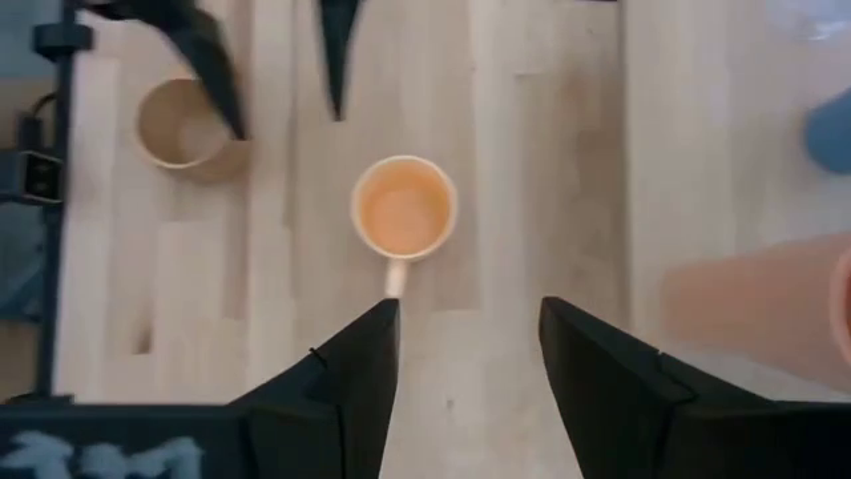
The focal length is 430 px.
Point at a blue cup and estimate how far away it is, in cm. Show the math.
Position in the image: (829, 120)
Opposite edges: (827, 103), (827, 169)
Size in the image = 169 − 103 = 66 px
Physical size ≈ 4.7 cm
Depth = focal length × physical size / size in the image = 430 × 4.7 / 66 = 30.6 cm
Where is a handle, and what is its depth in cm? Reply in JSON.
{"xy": [396, 268], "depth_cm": 35.9}
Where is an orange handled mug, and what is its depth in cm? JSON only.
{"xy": [403, 194], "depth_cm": 43.3}
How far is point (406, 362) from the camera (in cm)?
42.7
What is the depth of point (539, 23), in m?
0.473
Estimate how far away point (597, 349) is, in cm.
7.6
